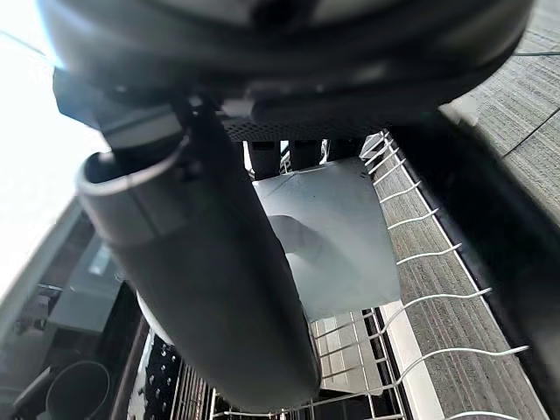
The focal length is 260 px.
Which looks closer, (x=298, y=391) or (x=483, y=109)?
(x=298, y=391)

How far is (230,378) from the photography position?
0.061 meters

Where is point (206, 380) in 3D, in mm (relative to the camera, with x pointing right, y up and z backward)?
(-19, -39, -63)

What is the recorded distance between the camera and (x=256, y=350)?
2.30 inches

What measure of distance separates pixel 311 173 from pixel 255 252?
73mm

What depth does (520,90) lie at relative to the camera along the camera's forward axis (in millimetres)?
662

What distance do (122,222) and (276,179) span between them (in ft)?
0.273

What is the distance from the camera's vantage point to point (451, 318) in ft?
1.949

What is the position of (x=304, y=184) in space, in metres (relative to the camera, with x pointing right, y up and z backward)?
(0.009, 0.014, -0.116)

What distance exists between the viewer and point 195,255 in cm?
4.7

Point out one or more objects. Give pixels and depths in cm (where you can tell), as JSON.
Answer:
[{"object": "rack wires", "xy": [428, 355]}, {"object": "cup", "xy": [337, 236], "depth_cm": 10.4}]

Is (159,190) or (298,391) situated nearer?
(159,190)

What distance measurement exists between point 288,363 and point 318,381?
17 millimetres

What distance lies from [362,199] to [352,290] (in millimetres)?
37

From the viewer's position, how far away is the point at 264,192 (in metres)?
0.118

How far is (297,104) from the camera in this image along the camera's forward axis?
5.3 centimetres

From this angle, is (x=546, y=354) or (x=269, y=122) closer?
(x=269, y=122)

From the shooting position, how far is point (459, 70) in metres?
0.047
